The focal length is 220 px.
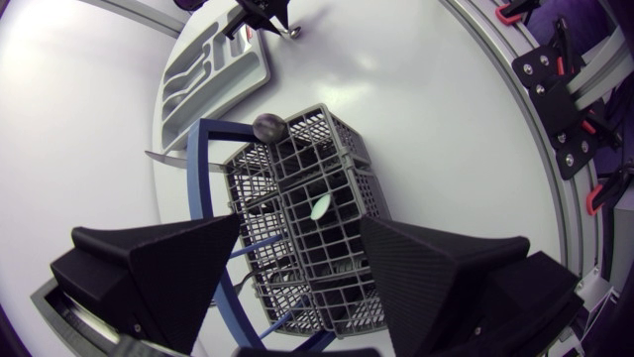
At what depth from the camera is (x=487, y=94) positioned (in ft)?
0.714

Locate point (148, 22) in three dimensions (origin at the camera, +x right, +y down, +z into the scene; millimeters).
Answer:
(-605, -528, 565)

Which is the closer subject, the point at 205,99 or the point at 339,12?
the point at 339,12

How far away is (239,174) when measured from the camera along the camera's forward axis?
248 millimetres

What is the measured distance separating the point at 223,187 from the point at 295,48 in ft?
1.013

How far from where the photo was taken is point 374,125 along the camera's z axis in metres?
0.296

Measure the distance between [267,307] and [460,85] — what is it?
0.366 m

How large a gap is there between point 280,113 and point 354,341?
0.406 meters

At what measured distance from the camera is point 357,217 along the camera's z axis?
17.8 centimetres

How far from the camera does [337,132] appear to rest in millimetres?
194

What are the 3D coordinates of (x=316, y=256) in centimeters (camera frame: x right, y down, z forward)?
(0.8, 8.7, 19.5)

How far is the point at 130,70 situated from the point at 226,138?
0.905 metres

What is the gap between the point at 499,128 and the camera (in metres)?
0.208

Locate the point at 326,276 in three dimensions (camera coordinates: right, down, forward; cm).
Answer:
(1.7, 10.3, 18.3)

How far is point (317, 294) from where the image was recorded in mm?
186

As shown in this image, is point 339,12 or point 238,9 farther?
point 238,9

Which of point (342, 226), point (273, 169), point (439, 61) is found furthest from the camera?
point (439, 61)

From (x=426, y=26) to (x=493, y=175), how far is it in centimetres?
23.5

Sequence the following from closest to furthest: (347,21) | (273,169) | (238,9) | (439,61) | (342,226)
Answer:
(342,226) < (273,169) < (439,61) < (347,21) < (238,9)

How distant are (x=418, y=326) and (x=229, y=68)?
18.78 inches

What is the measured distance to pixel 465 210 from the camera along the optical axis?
22.6 cm

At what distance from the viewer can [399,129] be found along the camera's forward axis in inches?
10.97
